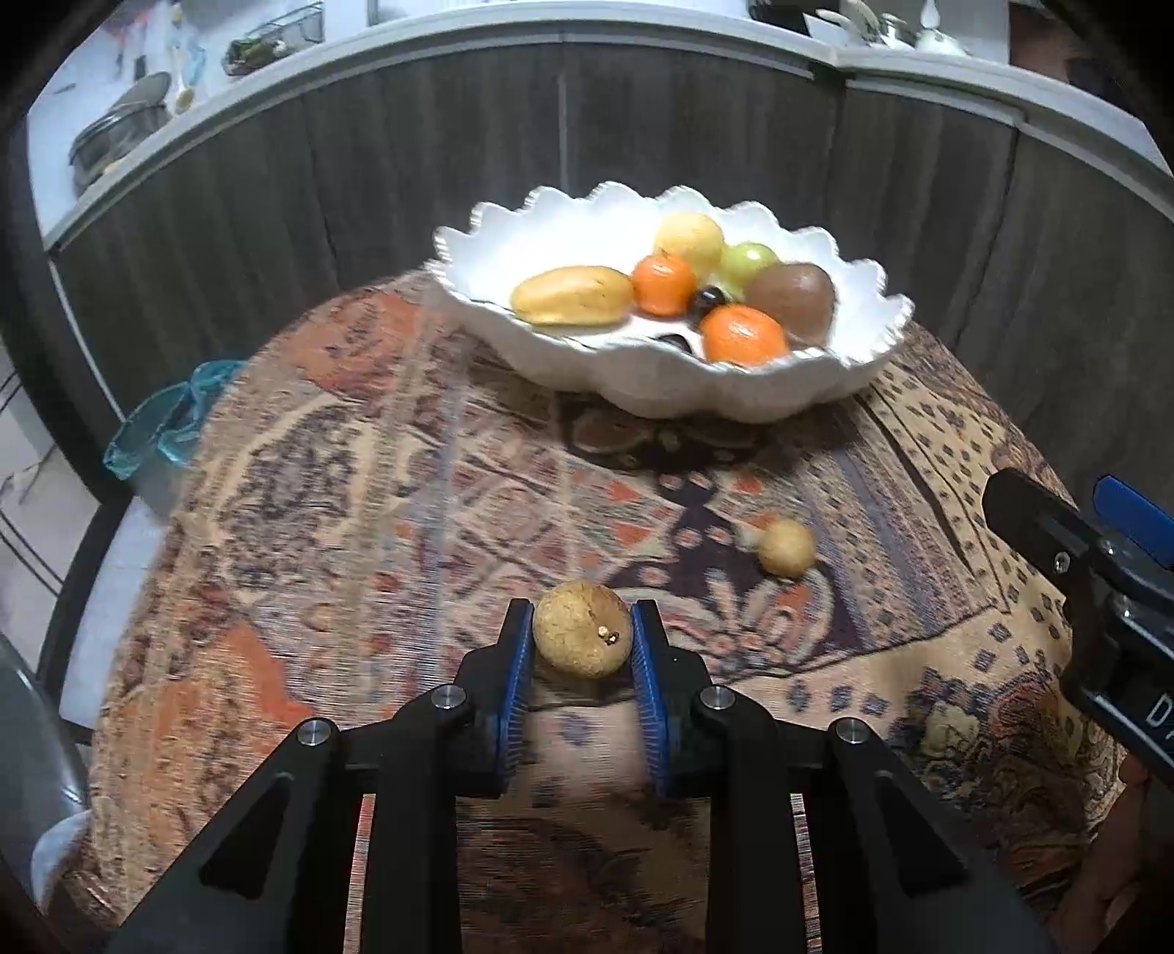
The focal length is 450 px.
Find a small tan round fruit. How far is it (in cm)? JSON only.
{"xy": [580, 637], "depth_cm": 10.9}
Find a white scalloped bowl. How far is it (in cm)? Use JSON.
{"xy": [660, 382], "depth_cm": 15.6}
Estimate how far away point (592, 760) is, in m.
0.12
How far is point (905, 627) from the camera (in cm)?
14.1
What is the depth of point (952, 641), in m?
0.13
